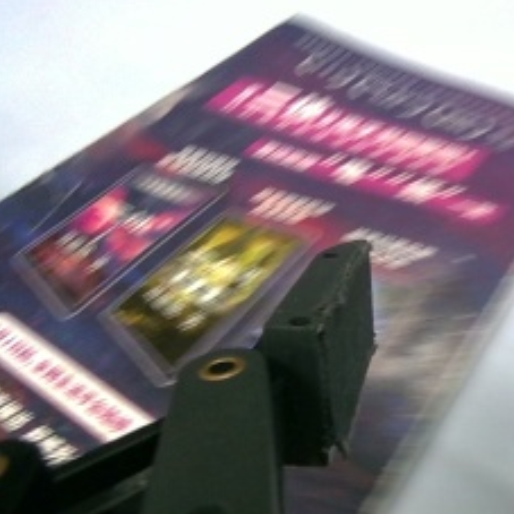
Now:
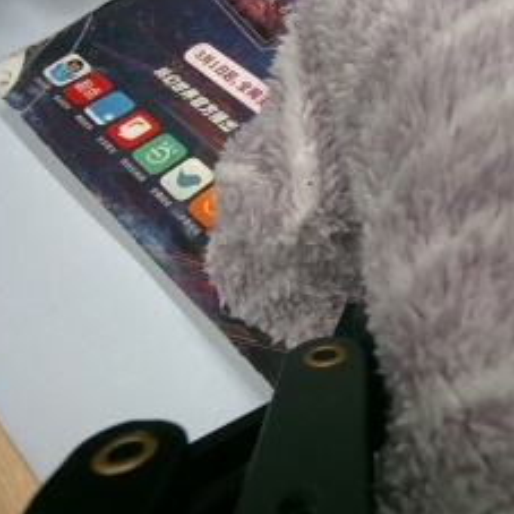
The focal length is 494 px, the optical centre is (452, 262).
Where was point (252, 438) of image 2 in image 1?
on the gripper
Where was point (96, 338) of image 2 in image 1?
out of view
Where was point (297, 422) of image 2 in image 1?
on the gripper
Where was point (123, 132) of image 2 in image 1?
out of view
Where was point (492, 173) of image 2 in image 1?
out of view
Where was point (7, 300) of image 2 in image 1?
out of view
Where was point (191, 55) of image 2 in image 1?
out of view
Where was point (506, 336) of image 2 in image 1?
out of view
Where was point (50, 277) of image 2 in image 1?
out of view
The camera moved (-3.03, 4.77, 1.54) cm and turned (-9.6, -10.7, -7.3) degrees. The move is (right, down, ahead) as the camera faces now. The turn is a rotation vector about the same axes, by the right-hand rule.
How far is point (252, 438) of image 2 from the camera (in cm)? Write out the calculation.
Match in image 1: it moves with the camera, so can't triangulate
Depth: about 7.0 cm
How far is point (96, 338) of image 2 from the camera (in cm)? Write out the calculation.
Match in image 1: out of view, so can't triangulate
Depth: about 12.8 cm
